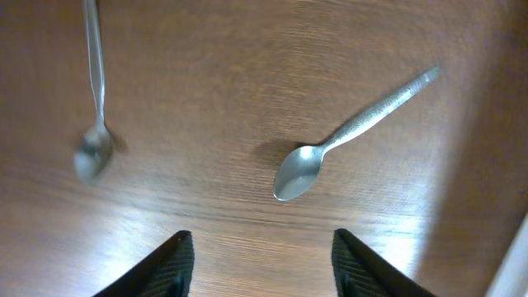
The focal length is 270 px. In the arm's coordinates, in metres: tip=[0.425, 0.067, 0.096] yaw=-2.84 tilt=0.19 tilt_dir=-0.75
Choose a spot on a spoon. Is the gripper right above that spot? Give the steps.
Spoon: pixel (295, 177)
Going straight down, the gripper lands at: (276, 154)
Error right in the image ≈ 0.014 m
Error up in the image ≈ -0.015 m
Image right, in the arm's axes = (cos(yaw), sin(yaw)) = (cos(-2.84), sin(-2.84)) = (-0.955, -0.297)
Image up, in the arm's axes = (-sin(yaw), cos(yaw)) = (0.297, -0.955)
Move = error right * image right + error up * image up = 0.014 * (-0.955, -0.297) + (-0.015) * (0.297, -0.955) = (-0.018, 0.010) m
New position = tip + move = (0.425, 0.067) + (-0.018, 0.010) = (0.407, 0.077) m
Distance to move = sqrt((-0.018)^2 + 0.010^2) = 0.021 m
Lined up (within 0.02 m)? 0.021 >= 0.02, so no
